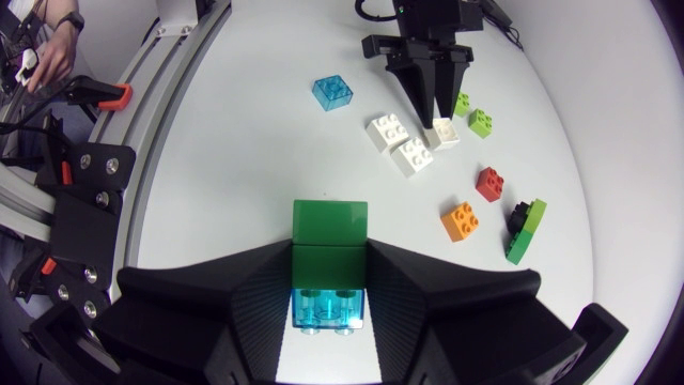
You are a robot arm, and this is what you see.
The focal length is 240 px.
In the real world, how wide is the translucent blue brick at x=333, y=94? 3.6 centimeters.
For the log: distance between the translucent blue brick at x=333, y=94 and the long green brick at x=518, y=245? 28.1 centimeters.
